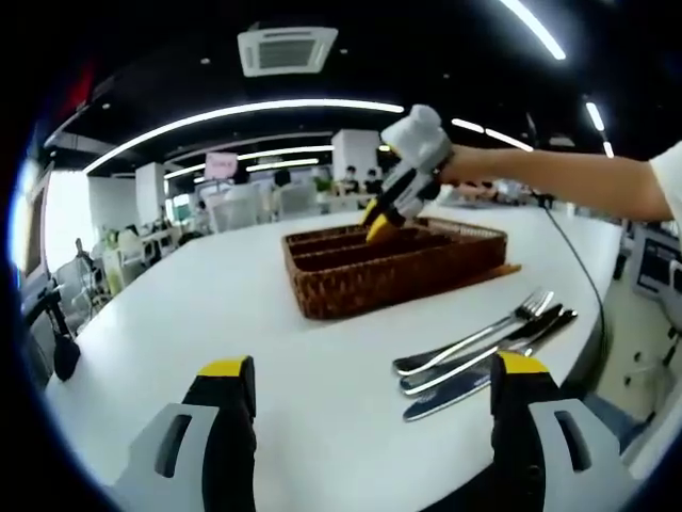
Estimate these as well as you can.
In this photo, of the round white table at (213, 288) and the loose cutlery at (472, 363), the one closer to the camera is the loose cutlery.
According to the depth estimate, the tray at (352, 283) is 227 mm from the camera.
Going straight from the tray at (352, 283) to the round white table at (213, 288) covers 261 mm.
